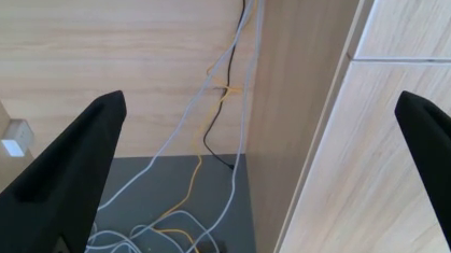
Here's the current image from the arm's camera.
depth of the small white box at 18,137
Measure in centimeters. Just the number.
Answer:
104.0
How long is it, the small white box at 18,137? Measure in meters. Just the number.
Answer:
0.107
